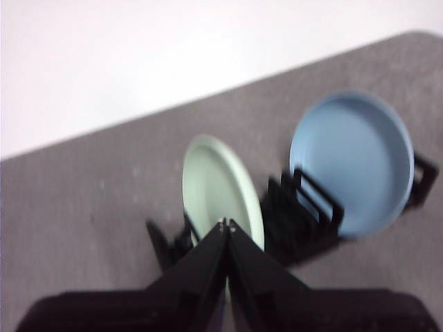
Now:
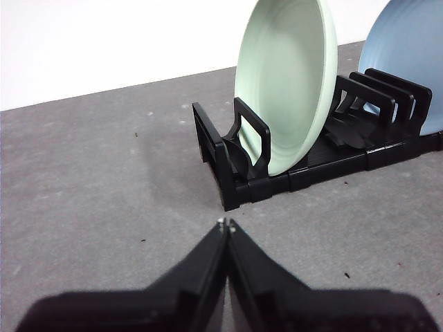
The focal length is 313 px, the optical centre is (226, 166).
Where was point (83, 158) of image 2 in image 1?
[44, 259]
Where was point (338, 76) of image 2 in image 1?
[270, 177]
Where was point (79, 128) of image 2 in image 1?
[32, 211]
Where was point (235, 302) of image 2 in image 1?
on the gripper
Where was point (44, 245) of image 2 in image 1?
out of view
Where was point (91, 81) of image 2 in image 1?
[33, 137]
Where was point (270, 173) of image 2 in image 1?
hidden
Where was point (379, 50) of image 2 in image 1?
[306, 144]
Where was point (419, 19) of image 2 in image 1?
[338, 124]
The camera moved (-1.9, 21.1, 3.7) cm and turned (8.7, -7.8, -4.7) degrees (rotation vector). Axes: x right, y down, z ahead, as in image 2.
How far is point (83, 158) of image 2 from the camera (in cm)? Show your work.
Same point in image 1: (44, 259)
Lens distortion: small
With the camera's turn undone = (44, 259) rotated by (-8.7, 7.8, 4.7) degrees = (81, 291)
Shift in y = 291 − 158 = 133 px
Pixels from centre = 291 − 166 = 125 px
Depth = (focal length × move down − pixels from centre × move ahead) ÷ shift = (313 × 21.1 − 125 × 3.7) ÷ 133 = (6604.3 − 462.5) ÷ 133 = 6141.8 ÷ 133 = 46.2 cm
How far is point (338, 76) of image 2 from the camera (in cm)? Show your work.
Same point in image 1: (270, 177)
Lens distortion: small
With the camera's turn undone = (270, 177) rotated by (-8.7, 7.8, 4.7) degrees = (313, 232)
Shift in y = 232 − 76 = 156 px
Pixels from centre = 232 − 166 = 66 px
Depth = (focal length × move down − pixels from centre × move ahead) ÷ shift = (313 × 21.1 − 66 × 3.7) ÷ 156 = (6604.3 − 244.2) ÷ 156 = 6360.1 ÷ 156 = 40.8 cm
